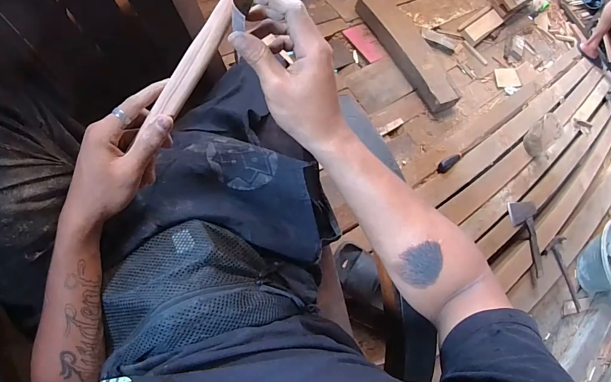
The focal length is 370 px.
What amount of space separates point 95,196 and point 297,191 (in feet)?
0.825

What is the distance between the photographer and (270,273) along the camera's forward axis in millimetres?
418

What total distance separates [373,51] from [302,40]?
111.8 centimetres

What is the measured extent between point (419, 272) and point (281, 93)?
0.218m

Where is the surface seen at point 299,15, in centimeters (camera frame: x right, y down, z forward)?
(-0.1, -15.0, 29.7)

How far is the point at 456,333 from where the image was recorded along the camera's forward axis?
0.302 metres

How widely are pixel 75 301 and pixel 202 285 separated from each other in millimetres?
130

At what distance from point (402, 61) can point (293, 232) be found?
102.3 centimetres

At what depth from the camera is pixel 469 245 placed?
0.364 metres

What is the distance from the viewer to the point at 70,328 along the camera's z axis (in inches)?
11.73

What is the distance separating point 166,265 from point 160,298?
50 mm

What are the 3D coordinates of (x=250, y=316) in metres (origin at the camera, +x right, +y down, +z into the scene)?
(-0.048, 0.119, 0.336)

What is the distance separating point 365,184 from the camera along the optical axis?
34.8cm

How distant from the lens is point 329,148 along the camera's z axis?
1.126 ft

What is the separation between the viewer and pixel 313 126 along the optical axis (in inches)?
13.14

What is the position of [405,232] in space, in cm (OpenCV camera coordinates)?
(9.8, 4.1, 35.3)

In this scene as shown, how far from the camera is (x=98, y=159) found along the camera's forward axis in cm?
30.0

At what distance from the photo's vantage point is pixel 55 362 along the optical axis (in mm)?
288
